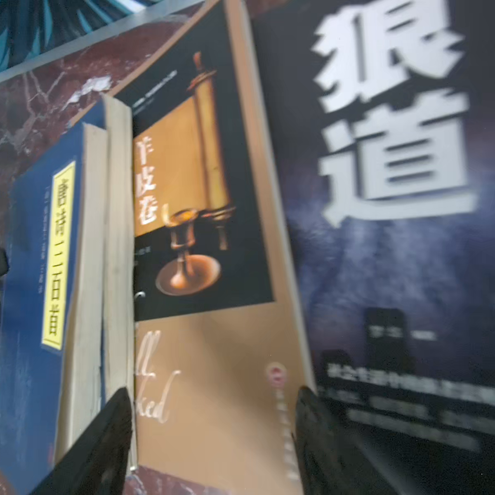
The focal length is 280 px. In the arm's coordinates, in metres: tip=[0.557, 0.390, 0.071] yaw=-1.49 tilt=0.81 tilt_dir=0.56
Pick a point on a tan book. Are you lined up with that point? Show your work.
Tan book: pixel (208, 376)
Spot straight below the gripper: (230, 391)
Error right in the picture ≈ -0.011 m
Error up in the picture ≈ 0.003 m
Picture right, in the arm's axes = (cos(yaw), sin(yaw)) = (cos(-1.49), sin(-1.49)) = (0.081, -0.997)
Picture up, in the arm's axes = (-sin(yaw), cos(yaw)) = (0.997, 0.081)
Move = error right × picture right + error up × picture up = -0.011 × (0.081, -0.997) + 0.003 × (0.997, 0.081) = (0.002, 0.011) m
New position = tip + move = (0.557, 0.390) + (0.002, 0.011) = (0.559, 0.401) m
Length of the move = √(0.002² + 0.011²) = 0.011 m
Lined up (within 0.02 m)? 0.011 < 0.02, so yes
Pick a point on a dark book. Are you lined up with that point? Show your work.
Dark book: pixel (423, 214)
Spot straight below the gripper: (230, 391)
Error right in the picture ≈ 0.071 m
Error up in the picture ≈ 0.059 m
Picture right, in the arm's axes = (cos(yaw), sin(yaw)) = (cos(-1.49), sin(-1.49)) = (0.081, -0.997)
Picture up, in the arm's axes = (-sin(yaw), cos(yaw)) = (0.997, 0.081)
Move = error right × picture right + error up × picture up = 0.071 × (0.081, -0.997) + 0.059 × (0.997, 0.081) = (0.065, -0.066) m
New position = tip + move = (0.557, 0.390) + (0.065, -0.066) = (0.622, 0.324) m
Length of the move = √(0.065² + (-0.066)²) = 0.093 m
Lined up (within 0.02 m)? 0.093 ≥ 0.02, so no
